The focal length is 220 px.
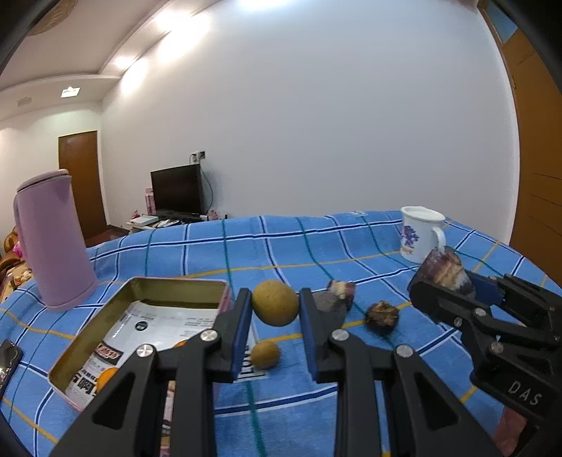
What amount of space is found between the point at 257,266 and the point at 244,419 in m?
0.256

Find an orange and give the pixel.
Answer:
(105, 378)

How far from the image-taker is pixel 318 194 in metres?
1.381

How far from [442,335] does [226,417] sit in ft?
0.799

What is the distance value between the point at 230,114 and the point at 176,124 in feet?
2.281

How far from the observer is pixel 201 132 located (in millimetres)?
1648

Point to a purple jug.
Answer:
[53,239]

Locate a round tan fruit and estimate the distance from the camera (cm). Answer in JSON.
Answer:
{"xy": [275, 302], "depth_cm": 10.6}

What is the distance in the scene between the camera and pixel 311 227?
0.431m

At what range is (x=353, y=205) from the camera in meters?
1.292

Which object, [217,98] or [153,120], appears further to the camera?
[153,120]

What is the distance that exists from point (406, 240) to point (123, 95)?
3789 mm

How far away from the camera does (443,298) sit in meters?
0.088

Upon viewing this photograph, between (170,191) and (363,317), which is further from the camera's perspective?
(170,191)

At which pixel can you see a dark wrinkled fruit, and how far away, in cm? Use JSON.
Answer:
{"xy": [382, 315], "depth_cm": 20.6}

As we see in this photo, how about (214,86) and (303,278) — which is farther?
(214,86)

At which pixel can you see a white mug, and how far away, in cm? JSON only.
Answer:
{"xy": [420, 234], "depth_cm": 33.6}

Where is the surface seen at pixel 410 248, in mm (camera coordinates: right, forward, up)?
(265, 361, -15)

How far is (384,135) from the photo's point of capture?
105.2cm

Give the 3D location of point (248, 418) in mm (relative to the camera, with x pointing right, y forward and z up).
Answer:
(-21, 126, -141)

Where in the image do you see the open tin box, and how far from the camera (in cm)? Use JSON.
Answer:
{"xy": [176, 287], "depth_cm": 25.3}

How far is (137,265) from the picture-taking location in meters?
0.342

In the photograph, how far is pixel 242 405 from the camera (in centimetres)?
13.9
